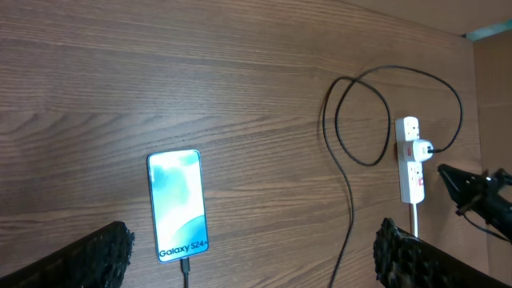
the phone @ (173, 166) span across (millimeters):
74
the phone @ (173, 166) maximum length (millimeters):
158
